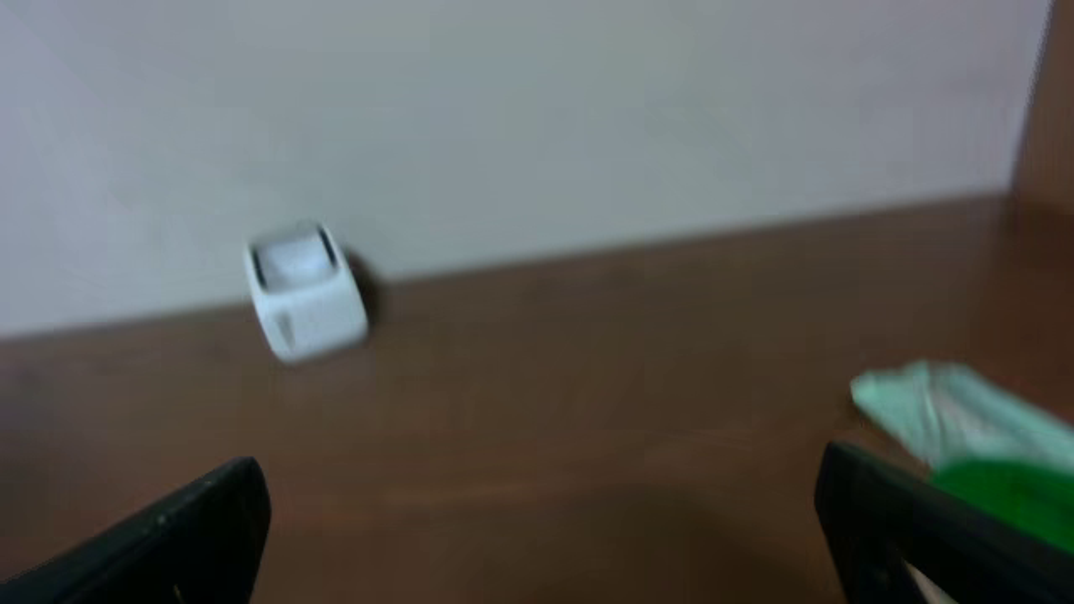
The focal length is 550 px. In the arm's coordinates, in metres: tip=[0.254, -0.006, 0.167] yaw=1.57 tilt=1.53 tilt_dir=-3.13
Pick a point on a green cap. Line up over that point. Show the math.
Green cap: pixel (1016, 492)
Going straight down, the gripper lands: below the picture
Offset right in the picture ~ 0.159 m
Offset up in the picture ~ 0.074 m
Picture right, in the arm's axes = (cos(yaw), sin(yaw)) = (cos(1.57), sin(1.57)) = (0.001, 1.000)
Picture up, in the arm's axes = (-sin(yaw), cos(yaw)) = (-1.000, 0.001)
Move = offset right * picture right + offset up * picture up = 0.159 * (0.001, 1.000) + 0.074 * (-1.000, 0.001) = (-0.074, 0.159) m
Target = tip + move = (0.254, -0.006) + (-0.074, 0.159) = (0.180, 0.153) m
Length of the move = sqrt((-0.074)**2 + 0.159**2) = 0.175 m
Already lined up (within 0.02 m)? 0.175 >= 0.02, so no
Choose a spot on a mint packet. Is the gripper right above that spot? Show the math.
Mint packet: pixel (957, 416)
Going straight down, the gripper lands: below the picture
Offset right in the picture ~ 0.209 m
Offset up in the picture ~ 0.167 m
Picture right, in the arm's axes = (cos(yaw), sin(yaw)) = (cos(1.57), sin(1.57)) = (0.001, 1.000)
Picture up, in the arm's axes = (-sin(yaw), cos(yaw)) = (-1.000, 0.001)
Move = offset right * picture right + offset up * picture up = 0.209 * (0.001, 1.000) + 0.167 * (-1.000, 0.001) = (-0.167, 0.209) m
Target = tip + move = (0.254, -0.006) + (-0.167, 0.209) = (0.087, 0.203) m
Length of the move = sqrt((-0.167)**2 + 0.209**2) = 0.268 m
Lined up (within 0.02 m)? 0.268 >= 0.02, so no
